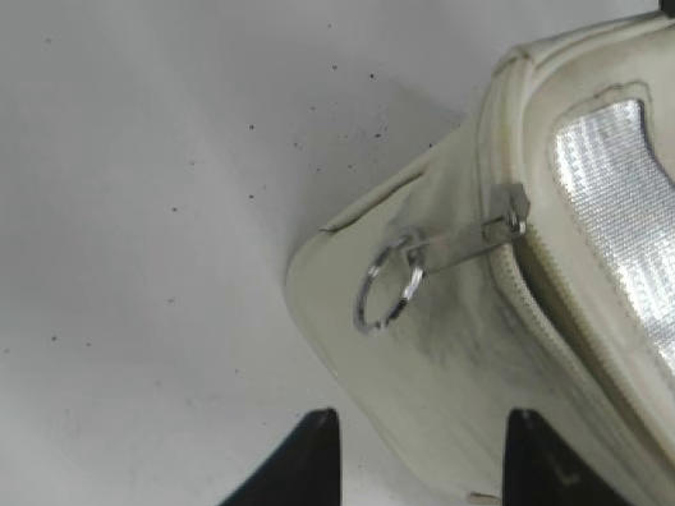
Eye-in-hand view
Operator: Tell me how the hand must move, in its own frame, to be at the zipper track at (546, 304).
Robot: The gripper should go 28 millimetres to the right, 21 millimetres up and 33 millimetres forward.
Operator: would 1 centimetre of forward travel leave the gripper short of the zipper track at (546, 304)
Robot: Yes
